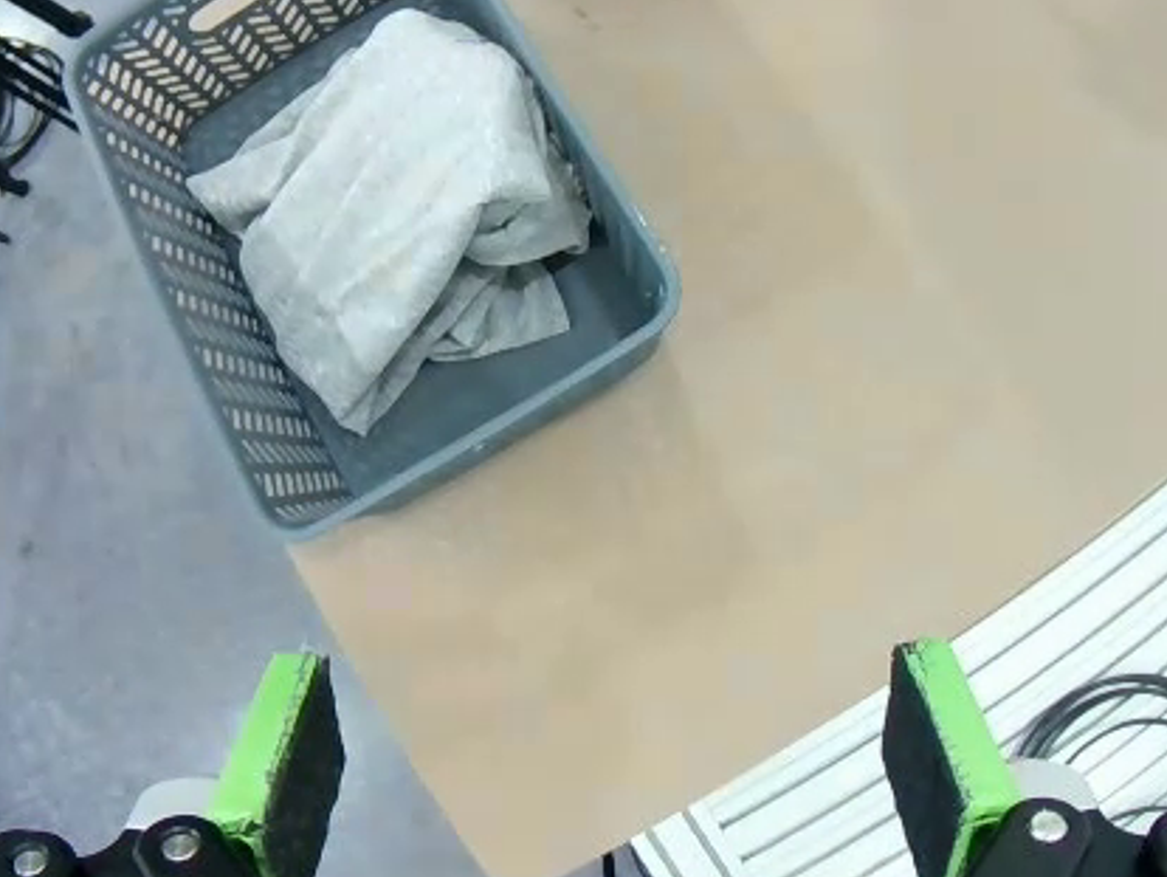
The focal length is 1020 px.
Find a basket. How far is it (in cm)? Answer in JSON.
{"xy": [181, 77], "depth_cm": 56.9}
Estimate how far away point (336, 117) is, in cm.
52.4
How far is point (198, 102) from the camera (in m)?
0.599
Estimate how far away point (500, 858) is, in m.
0.534
